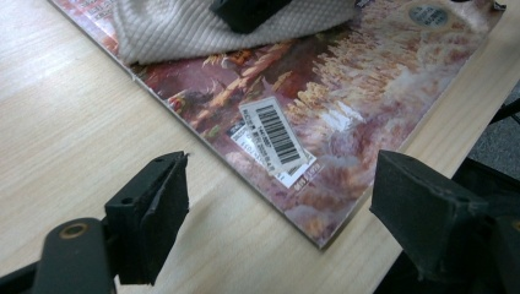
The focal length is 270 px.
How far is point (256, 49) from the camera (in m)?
0.152
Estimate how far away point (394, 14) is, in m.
0.171
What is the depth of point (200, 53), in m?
0.146
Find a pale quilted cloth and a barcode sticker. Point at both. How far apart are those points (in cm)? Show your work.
Pale quilted cloth: at (168, 30), depth ≈ 13.7 cm
Barcode sticker: at (276, 143), depth ≈ 12.2 cm
Difference in the image plane ≈ 8.1 cm
Depth difference = 13.7 − 12.2 = 1.5 cm
Straight-line distance = √(difference in the image plane² + depth difference²) = √(8.1² + 1.5²) = 8.2 cm
